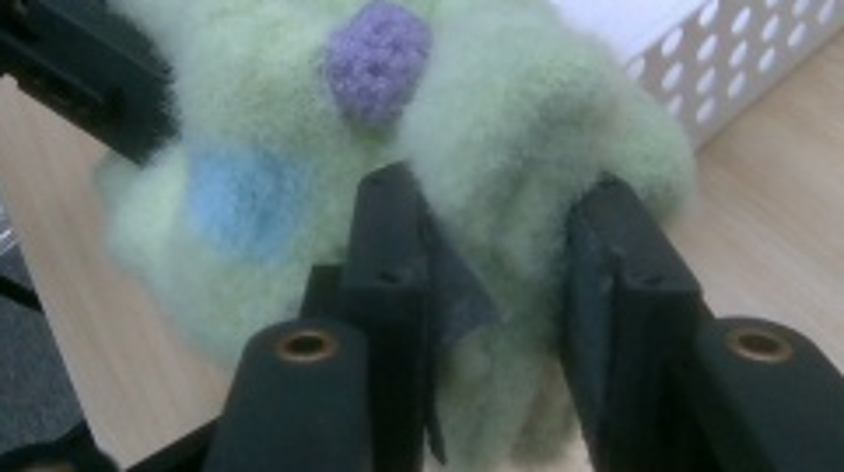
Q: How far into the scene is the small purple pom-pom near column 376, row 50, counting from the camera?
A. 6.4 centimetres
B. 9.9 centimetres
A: B
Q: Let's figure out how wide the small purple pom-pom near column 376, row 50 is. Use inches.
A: 0.5 inches
